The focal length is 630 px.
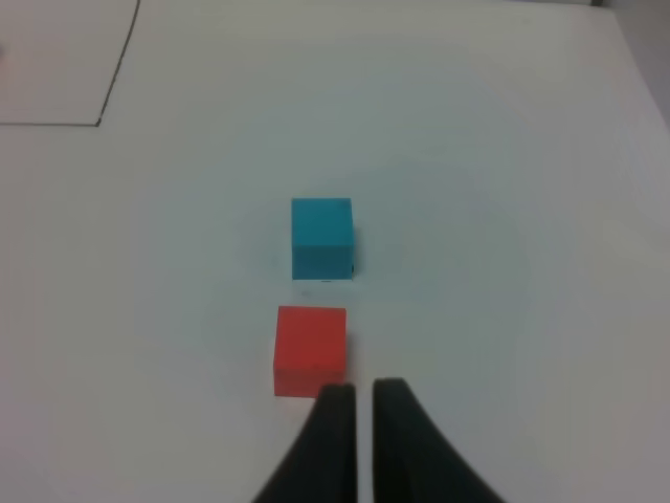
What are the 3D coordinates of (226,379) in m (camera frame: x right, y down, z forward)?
(-0.066, 0.077, 0.391)

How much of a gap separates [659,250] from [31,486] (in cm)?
44.6

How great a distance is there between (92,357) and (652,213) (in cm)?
42.6

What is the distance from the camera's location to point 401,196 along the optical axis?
0.50 metres

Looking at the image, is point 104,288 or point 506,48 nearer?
point 104,288

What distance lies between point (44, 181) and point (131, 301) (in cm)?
13.7

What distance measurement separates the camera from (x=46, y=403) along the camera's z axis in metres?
0.37

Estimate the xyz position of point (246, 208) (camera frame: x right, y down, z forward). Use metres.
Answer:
(-0.066, -0.036, 0.481)

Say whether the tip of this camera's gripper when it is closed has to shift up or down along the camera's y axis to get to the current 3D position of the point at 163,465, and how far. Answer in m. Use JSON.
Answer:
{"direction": "down", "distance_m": 0.087}

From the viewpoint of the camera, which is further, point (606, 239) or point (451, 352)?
point (606, 239)

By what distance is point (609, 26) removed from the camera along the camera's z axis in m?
0.67

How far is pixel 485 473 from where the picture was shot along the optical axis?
36.5cm

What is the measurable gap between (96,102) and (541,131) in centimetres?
38.7

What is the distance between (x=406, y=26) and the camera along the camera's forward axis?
0.65 meters

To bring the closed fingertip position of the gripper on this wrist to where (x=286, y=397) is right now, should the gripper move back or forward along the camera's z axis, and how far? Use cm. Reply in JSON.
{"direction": "forward", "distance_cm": 26.6}

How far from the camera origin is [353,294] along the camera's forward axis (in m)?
0.44

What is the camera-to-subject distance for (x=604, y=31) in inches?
26.06

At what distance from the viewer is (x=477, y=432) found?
1.247ft

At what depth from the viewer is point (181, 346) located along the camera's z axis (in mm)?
403

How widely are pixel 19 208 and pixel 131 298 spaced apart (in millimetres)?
122

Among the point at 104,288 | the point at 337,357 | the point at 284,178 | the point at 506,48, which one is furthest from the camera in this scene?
the point at 506,48

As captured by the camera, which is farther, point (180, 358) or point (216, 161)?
point (216, 161)

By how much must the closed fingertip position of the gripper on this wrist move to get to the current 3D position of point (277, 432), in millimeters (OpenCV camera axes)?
(-37, 73, 253)

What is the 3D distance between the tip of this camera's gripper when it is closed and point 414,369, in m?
0.29

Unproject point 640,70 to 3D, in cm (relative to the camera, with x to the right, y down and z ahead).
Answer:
(29.9, -18.0, 62.0)

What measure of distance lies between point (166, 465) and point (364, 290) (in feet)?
0.56

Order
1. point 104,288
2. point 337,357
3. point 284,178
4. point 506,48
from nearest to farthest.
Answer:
point 337,357 < point 104,288 < point 284,178 < point 506,48
